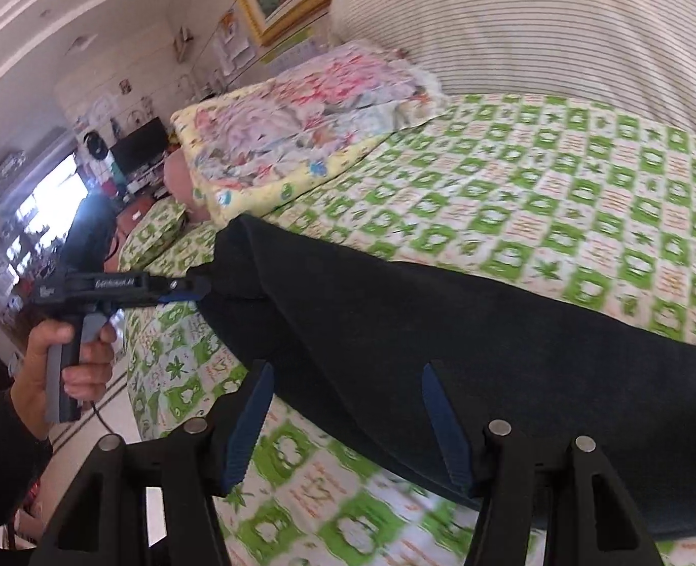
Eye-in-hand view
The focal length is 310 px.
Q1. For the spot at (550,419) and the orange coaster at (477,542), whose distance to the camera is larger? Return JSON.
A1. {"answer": null}

Q2. how far between the pants at (451,346) and the spot at (196,173)
Measure in centimeters. Return JSON.
A2. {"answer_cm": 49.4}

